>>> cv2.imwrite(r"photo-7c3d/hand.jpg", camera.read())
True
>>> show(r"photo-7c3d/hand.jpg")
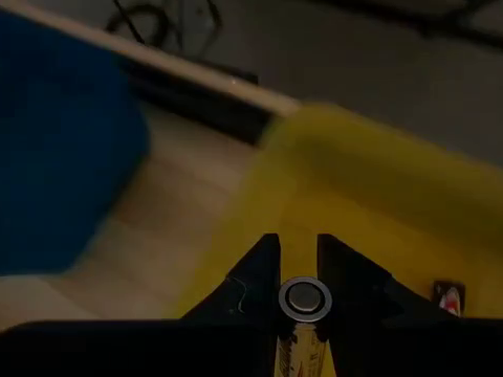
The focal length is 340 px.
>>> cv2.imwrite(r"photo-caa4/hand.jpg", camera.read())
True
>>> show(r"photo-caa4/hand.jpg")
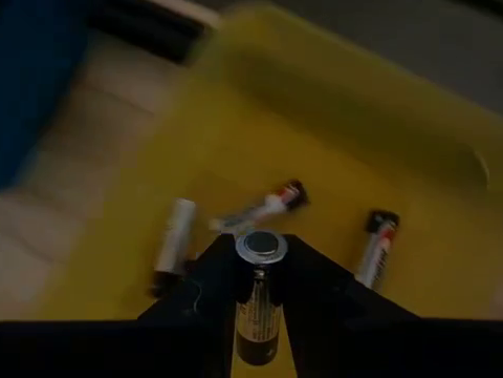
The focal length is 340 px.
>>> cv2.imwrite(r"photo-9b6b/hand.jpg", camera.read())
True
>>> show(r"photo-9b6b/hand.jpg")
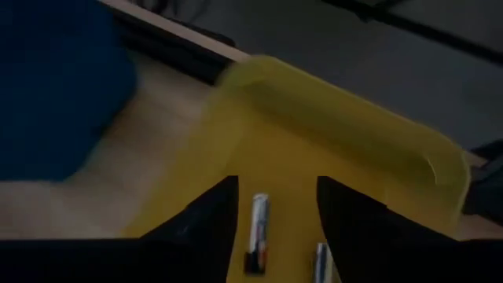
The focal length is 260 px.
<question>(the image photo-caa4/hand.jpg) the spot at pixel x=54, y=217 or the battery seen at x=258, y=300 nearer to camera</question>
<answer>the battery seen at x=258, y=300</answer>
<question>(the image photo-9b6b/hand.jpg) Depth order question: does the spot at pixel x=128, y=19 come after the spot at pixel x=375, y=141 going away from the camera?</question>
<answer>yes</answer>
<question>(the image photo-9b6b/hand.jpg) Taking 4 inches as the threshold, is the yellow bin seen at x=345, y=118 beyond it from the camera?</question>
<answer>yes</answer>
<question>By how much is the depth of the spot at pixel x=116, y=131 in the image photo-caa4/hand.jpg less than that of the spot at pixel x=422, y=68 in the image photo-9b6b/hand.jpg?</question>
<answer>28.1 inches</answer>
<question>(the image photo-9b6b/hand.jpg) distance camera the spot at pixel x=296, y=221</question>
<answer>6.8 inches</answer>
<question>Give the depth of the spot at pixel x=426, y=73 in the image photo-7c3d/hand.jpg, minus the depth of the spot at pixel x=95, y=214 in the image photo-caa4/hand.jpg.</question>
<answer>36.7 inches</answer>
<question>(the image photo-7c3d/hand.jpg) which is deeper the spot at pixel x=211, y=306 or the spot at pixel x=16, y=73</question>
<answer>the spot at pixel x=16, y=73</answer>
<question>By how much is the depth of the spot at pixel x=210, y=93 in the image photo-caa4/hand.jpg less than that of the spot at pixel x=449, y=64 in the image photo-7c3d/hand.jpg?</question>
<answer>35.9 inches</answer>
